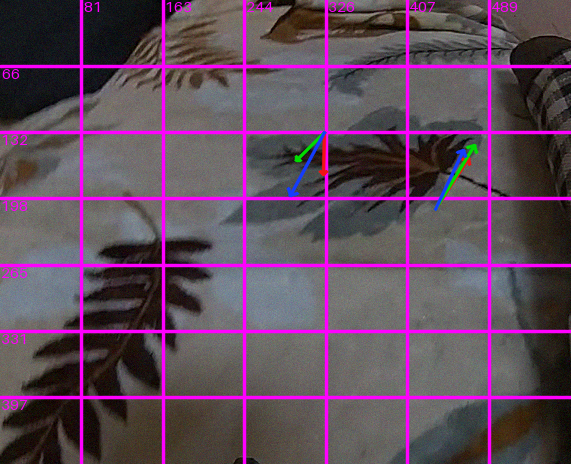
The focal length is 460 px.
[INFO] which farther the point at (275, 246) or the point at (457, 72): The point at (457, 72)
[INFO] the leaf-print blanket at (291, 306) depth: 19 centimeters
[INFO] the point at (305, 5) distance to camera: 44 centimeters
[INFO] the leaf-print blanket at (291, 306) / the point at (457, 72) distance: 28 centimeters
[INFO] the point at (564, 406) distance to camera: 14 centimeters
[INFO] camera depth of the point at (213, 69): 36 centimeters
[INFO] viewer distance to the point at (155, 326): 19 centimeters
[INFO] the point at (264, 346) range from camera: 18 centimeters
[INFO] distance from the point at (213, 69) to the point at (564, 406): 34 centimeters
